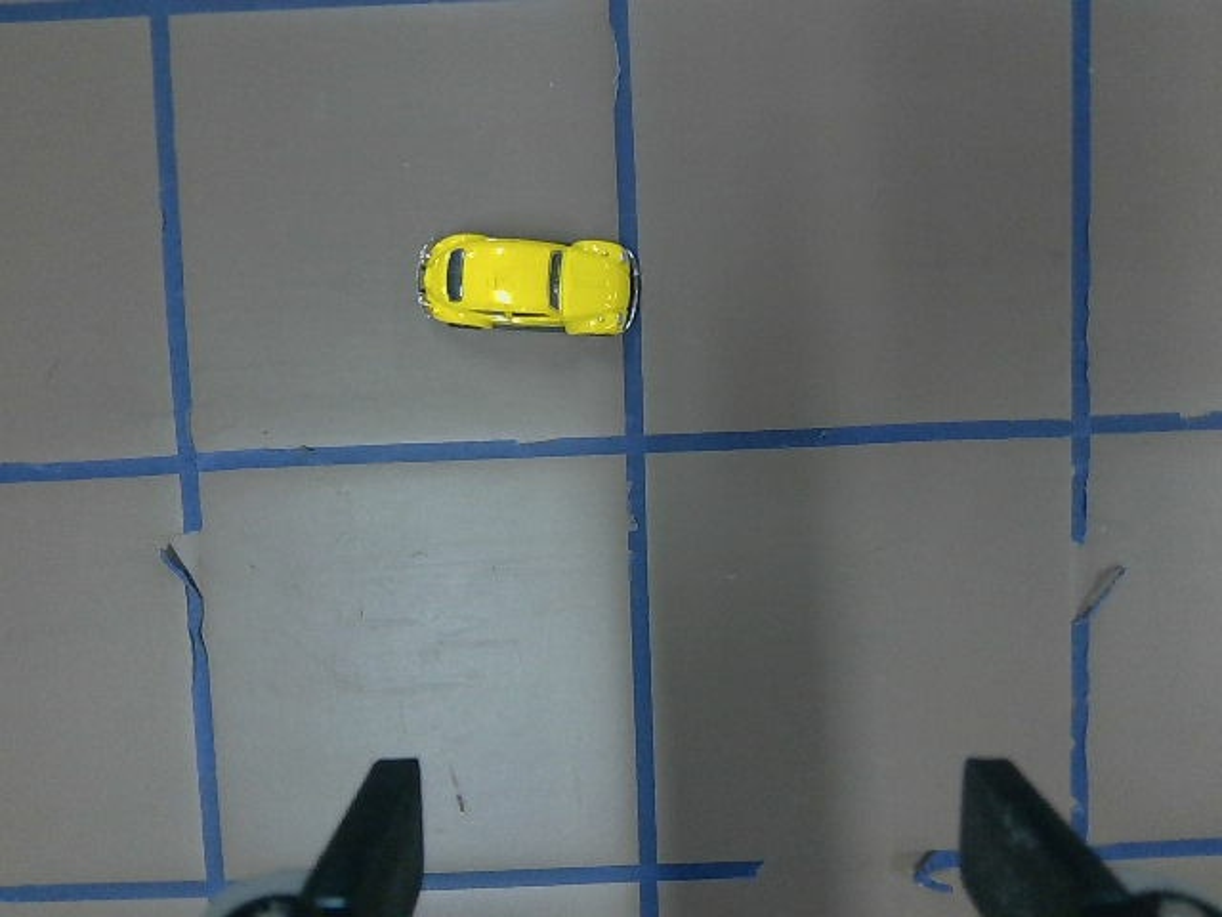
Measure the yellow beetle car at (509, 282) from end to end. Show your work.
Real size: about 11.4 cm
Edges: (418, 278), (639, 290)
Size in pixels = sqrt((639 - 418)^2 + (290 - 278)^2) = 221 px
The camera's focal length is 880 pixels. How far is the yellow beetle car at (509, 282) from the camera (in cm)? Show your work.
Distance from the camera = focal length * real size / size in pixels = 880 * 11.4 / 221 = 45.4 cm
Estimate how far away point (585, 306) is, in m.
0.443
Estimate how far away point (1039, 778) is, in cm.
49.1
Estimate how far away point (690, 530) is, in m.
0.480
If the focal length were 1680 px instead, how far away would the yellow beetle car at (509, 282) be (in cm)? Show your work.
Distance from the camera = focal length * real size / size in pixels = 1680 * 11.4 / 221 = 86.7 cm
